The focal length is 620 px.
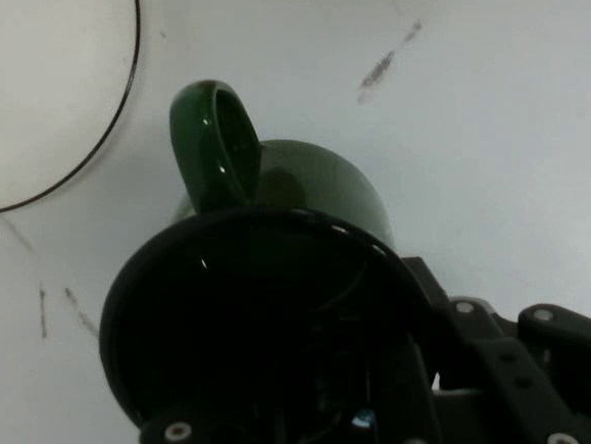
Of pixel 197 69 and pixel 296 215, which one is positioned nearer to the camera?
pixel 296 215

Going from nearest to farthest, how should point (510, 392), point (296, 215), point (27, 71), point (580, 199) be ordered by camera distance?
point (510, 392) → point (296, 215) → point (580, 199) → point (27, 71)

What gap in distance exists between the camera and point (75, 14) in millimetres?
299

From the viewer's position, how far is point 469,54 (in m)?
0.268

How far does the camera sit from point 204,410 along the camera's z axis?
4.55 inches

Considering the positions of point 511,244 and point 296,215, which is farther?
point 511,244

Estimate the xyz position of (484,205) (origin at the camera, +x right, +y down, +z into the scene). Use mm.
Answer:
(81, -7, 266)

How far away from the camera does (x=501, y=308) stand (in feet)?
0.870

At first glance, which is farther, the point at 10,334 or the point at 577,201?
the point at 10,334

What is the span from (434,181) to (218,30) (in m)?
0.121

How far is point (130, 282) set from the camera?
152mm

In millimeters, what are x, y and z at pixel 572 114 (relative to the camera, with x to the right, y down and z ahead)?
(116, -45, 260)

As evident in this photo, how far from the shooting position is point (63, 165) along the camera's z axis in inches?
11.76

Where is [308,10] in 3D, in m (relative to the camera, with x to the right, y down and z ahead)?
(0.006, -0.096, 0.281)

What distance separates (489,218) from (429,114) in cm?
5.2

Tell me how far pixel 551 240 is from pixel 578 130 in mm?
47

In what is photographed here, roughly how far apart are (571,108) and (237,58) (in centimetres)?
14.7

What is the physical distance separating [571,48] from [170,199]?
18.8 centimetres

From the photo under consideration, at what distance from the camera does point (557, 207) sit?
0.855 ft

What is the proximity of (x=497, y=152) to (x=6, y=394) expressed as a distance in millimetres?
259

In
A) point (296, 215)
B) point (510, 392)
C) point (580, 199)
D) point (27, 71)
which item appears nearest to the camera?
point (510, 392)

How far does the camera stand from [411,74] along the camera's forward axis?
272 mm

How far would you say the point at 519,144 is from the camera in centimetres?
26.4
